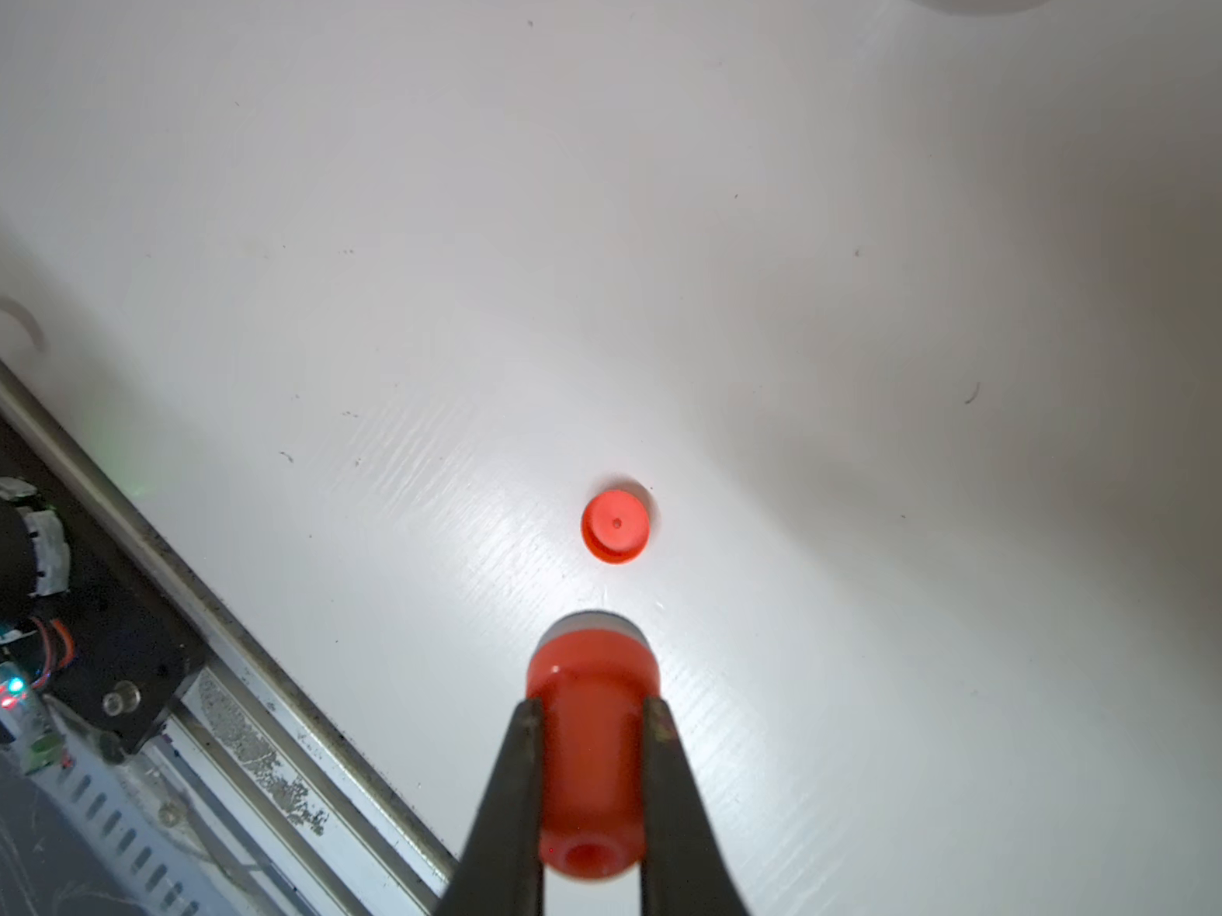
How wide do my fingers need to spread to hold the red cap near x=617, y=522 in cm? Tell me briefly.
Answer: Around 2.7 cm across.
